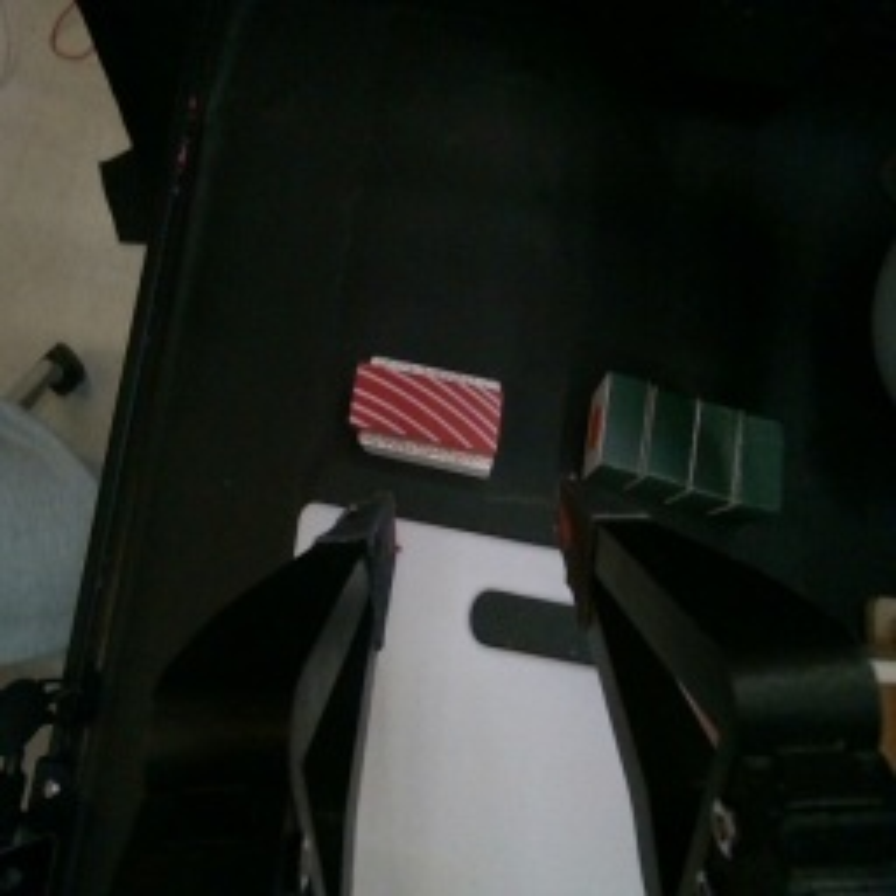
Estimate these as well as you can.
The maximum extent of the salmon sushi is roughly 0.07 meters.
The dark desk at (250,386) has a depth from the camera of 0.31 meters.
The distance of the green block at (684,446) from the dark desk is about 0.24 meters.
The green block is at a depth of 0.27 meters.
